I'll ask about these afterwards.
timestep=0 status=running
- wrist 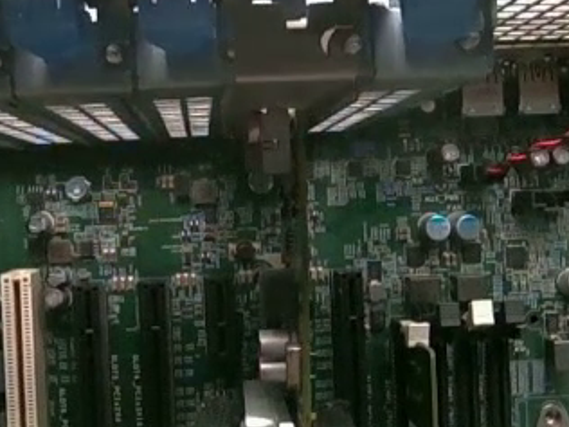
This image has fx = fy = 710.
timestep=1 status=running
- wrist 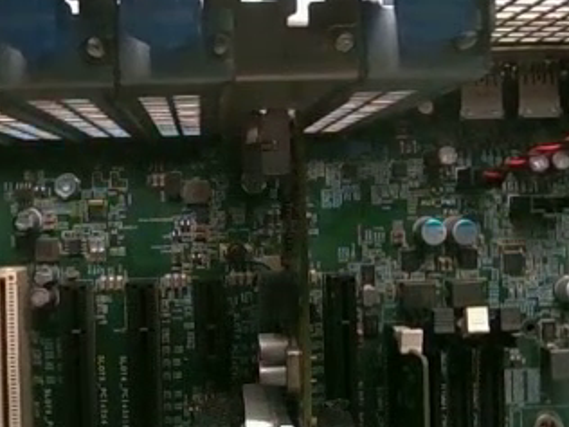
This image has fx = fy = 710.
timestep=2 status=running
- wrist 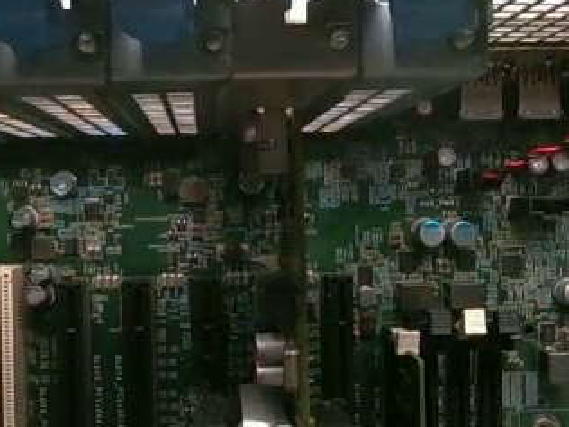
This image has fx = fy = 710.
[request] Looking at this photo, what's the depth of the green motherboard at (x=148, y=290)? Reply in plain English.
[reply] Close to 21.7 centimetres.
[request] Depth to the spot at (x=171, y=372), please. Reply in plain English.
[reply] 22.2 centimetres, roughly.
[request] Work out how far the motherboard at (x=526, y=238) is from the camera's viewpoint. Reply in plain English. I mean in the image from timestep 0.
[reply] Somewhere near 24.0 centimetres.
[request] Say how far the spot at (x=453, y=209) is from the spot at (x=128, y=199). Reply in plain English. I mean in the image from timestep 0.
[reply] My estimate is 10.5 centimetres.
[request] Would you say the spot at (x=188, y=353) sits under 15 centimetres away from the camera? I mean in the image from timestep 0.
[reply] no
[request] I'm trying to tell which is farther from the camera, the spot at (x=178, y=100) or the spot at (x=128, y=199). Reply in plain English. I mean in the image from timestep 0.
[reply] The spot at (x=128, y=199).
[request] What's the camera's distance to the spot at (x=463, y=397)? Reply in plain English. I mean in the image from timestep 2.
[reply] Roughly 22.9 centimetres.
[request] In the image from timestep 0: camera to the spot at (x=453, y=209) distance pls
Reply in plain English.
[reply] About 23.6 centimetres.
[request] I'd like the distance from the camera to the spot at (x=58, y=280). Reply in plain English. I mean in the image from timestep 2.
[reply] Around 21.5 centimetres.
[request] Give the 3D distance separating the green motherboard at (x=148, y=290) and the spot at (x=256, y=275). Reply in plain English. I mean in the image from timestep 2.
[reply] I'd say 3.4 centimetres.
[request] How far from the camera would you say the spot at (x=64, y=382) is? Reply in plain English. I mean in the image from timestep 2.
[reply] Roughly 21.7 centimetres from the viewpoint.
